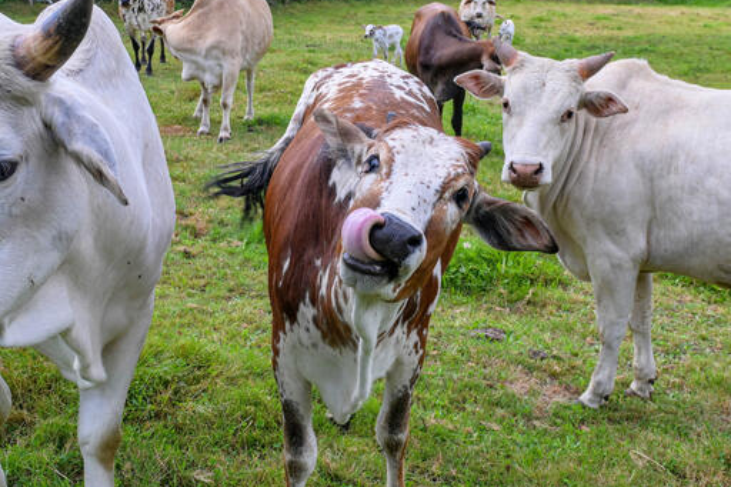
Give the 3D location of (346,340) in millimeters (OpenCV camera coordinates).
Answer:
(-61, 307, 2696)

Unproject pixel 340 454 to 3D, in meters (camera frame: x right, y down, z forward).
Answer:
(-0.11, 0.91, 3.67)

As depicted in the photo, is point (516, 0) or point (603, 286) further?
point (516, 0)

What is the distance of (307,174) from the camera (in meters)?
3.01

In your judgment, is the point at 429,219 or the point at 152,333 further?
the point at 152,333

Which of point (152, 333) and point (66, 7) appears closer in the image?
point (66, 7)

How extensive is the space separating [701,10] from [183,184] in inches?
1226

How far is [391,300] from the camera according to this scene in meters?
2.37

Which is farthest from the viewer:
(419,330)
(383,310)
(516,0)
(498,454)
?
(516,0)

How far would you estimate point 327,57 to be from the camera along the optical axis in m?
15.0

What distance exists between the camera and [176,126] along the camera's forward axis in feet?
33.0

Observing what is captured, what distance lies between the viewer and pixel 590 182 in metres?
4.35

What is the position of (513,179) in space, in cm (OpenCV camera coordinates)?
(71, -31, 402)

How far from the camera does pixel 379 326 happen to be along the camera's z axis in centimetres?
257

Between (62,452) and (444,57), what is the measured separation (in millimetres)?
7424

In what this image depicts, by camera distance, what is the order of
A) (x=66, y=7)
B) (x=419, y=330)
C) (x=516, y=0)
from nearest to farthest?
(x=66, y=7) → (x=419, y=330) → (x=516, y=0)

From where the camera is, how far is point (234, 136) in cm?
959

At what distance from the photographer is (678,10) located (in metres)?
32.8

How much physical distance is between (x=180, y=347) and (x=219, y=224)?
2.40 metres

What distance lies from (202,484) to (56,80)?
1.72m

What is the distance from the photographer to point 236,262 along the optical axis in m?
5.88

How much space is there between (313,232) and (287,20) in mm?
20525

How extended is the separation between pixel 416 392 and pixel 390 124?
1.98 m
